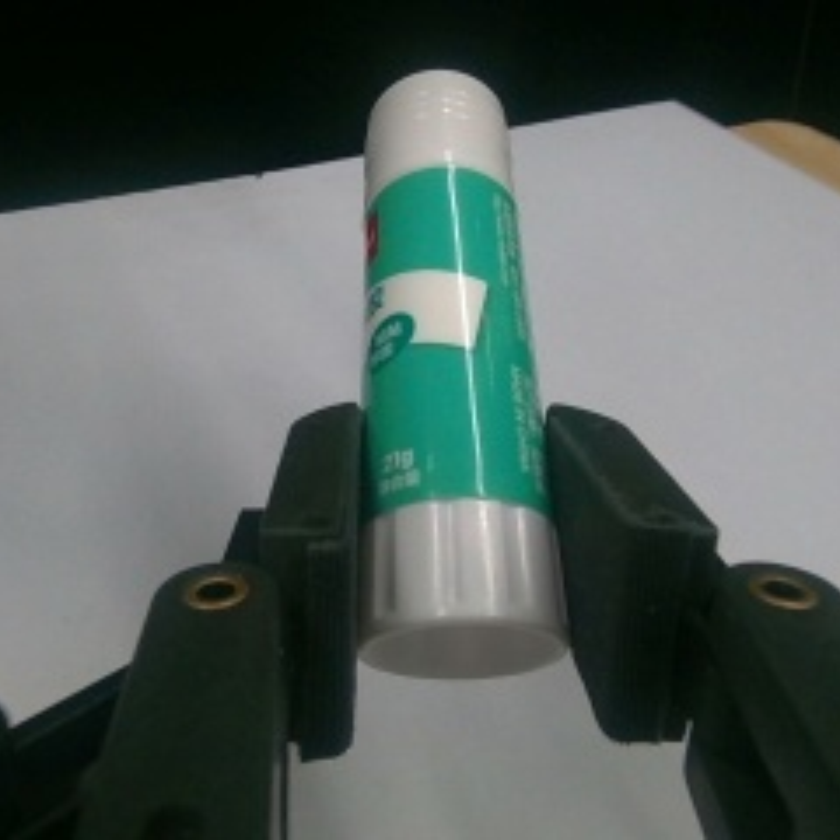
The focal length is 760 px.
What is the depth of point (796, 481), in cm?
22.1
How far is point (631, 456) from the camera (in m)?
0.080
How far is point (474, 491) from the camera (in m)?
0.076
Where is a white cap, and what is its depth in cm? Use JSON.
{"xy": [435, 127], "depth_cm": 10.5}
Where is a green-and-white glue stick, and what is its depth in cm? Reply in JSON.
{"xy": [460, 575], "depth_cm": 7.2}
